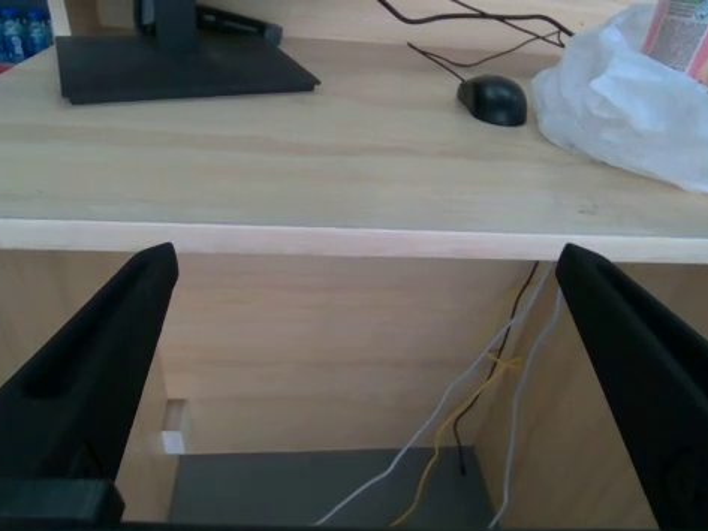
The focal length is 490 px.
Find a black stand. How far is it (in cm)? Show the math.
Location: (193, 62)
Endpoints: (58, 56), (272, 43)
Size in the image = sqrt((272 - 58)**2 + (56 - 43)**2) = 214 px
Actual size ~ 21.8 cm
Distance from the camera = focal length * actual size / size in the image = 490 * 21.8 / 214 = 49.9 cm
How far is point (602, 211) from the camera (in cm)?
31.6
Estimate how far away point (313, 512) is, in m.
1.091
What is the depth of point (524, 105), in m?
0.447
